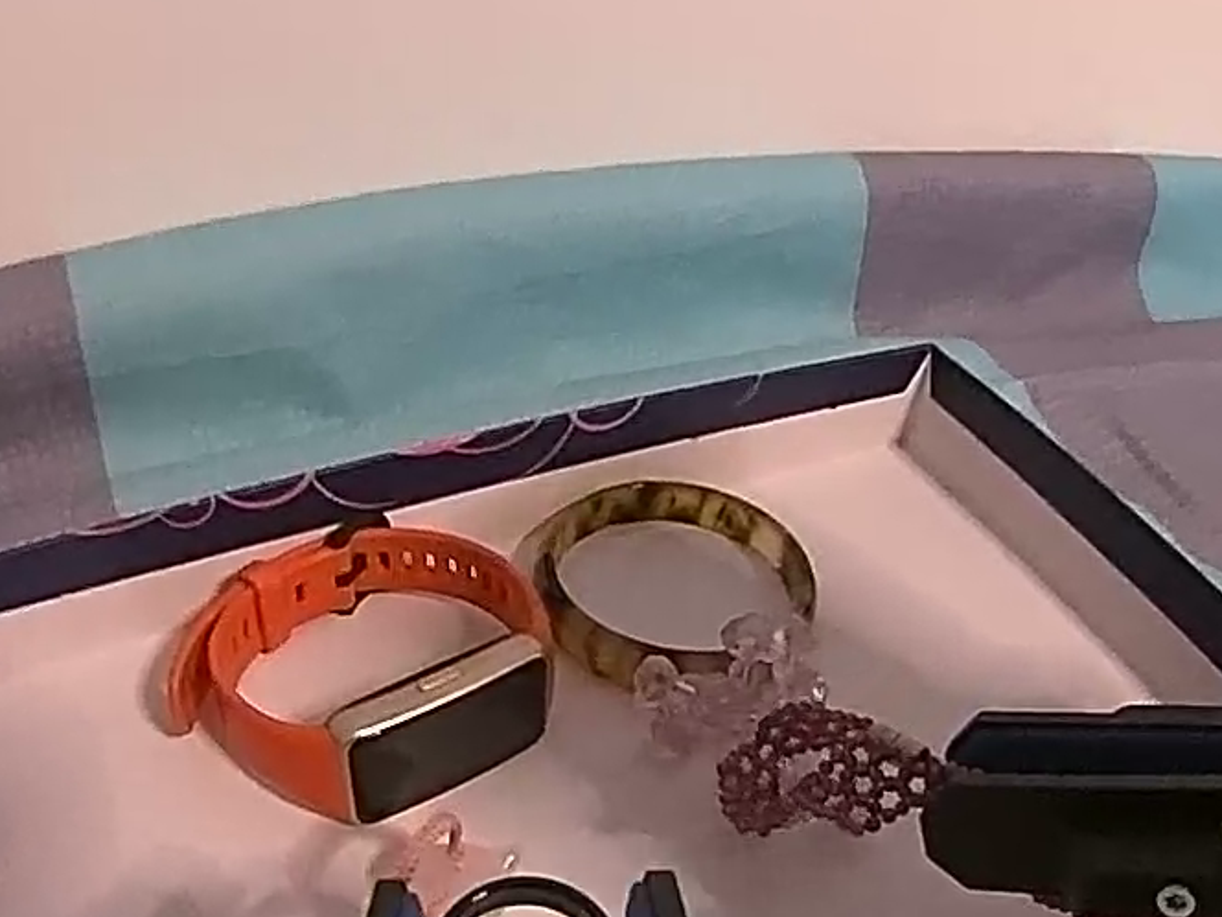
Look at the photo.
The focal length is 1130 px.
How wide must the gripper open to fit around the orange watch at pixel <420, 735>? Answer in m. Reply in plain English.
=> Probably around 0.068 m.
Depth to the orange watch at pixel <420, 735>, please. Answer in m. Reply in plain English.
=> Somewhere near 0.194 m.
